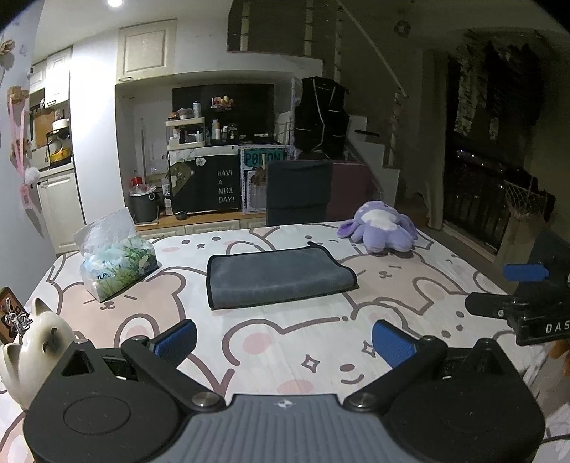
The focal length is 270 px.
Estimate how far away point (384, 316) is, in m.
0.476
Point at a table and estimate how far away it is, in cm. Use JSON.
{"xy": [285, 341], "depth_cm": 41.9}
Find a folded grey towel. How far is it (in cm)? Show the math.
Location: (278, 276)
Opposite edges: (206, 284), (344, 266)
Span in pixels = √((344 - 206)² + (284 - 266)²) = 139 px
Physical span ≈ 30.6 cm
Depth = focal length × physical span / span in pixels = 270 × 30.6 / 139 = 59.4 cm
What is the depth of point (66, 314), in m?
0.419
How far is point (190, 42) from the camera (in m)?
1.415
